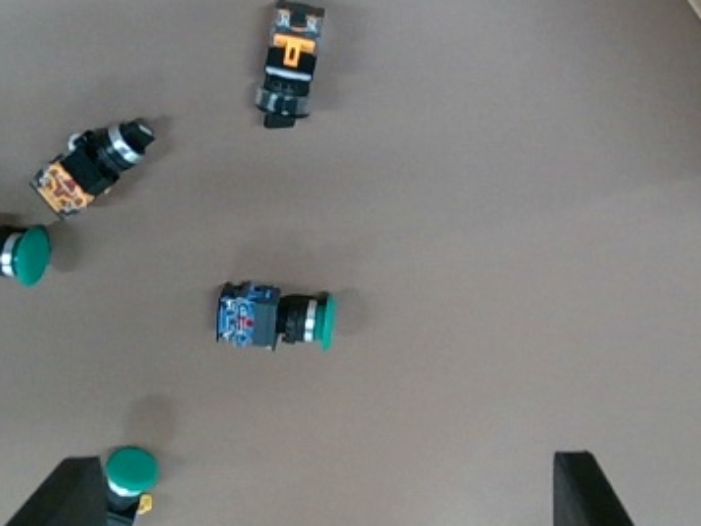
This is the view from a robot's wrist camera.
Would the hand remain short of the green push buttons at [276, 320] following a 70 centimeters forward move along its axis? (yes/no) no
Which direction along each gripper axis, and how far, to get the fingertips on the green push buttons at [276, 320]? 5.7 centimeters left, then 7.1 centimeters down, then 35.0 centimeters forward
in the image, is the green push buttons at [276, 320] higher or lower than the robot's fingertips higher
